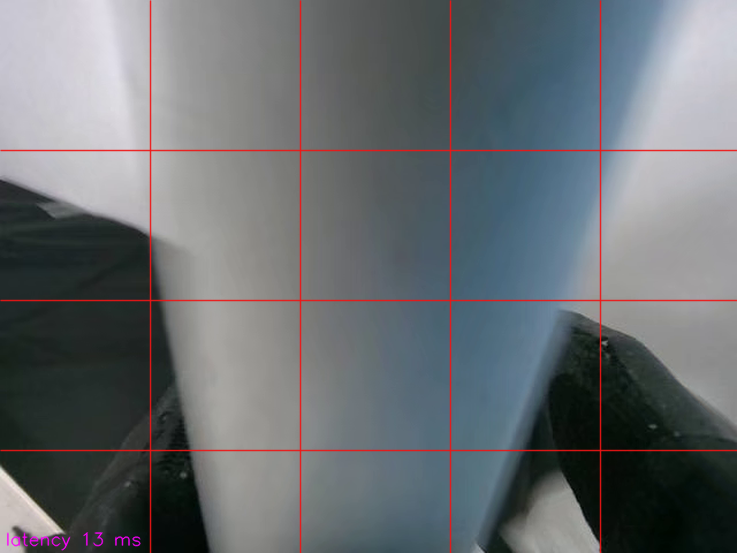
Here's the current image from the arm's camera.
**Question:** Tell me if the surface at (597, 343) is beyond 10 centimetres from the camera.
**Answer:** No

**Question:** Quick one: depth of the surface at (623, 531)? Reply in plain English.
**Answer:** 6.5 centimetres.

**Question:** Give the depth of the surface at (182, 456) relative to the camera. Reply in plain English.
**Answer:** Approximately 6.5 centimetres.

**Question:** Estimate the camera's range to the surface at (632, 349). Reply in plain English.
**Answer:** The camera is 7.4 centimetres from the surface at (632, 349).

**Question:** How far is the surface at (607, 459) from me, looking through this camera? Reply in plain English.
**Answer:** It's 6.8 centimetres away.

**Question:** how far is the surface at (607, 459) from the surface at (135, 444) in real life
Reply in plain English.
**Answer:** It's about 6.8 centimetres.

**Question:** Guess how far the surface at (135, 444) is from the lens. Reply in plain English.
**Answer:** Roughly 6.7 centimetres from the viewpoint.

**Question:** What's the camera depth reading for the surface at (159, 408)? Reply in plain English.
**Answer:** The camera is 7.4 centimetres from the surface at (159, 408).

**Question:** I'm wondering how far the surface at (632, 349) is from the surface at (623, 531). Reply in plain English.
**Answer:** It comes to 2.6 centimetres.

